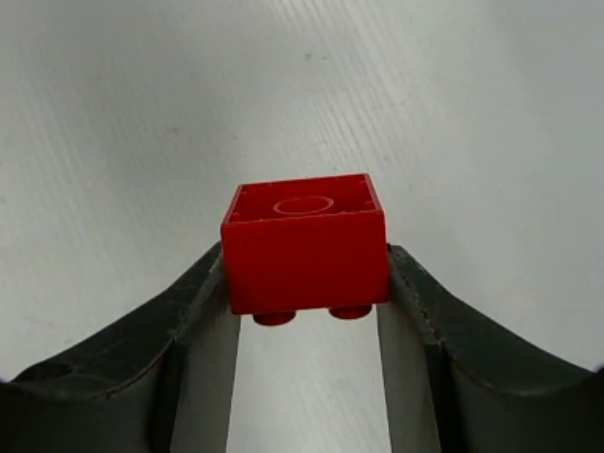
Of the pair the point at [445, 332] and the point at [362, 323], the one farther out is the point at [362, 323].
The distance from the camera to the point at [493, 283] is 28.1 centimetres.
Comparing how far the point at [447, 307] and the point at [548, 11] are from the camera, the farther is the point at [548, 11].
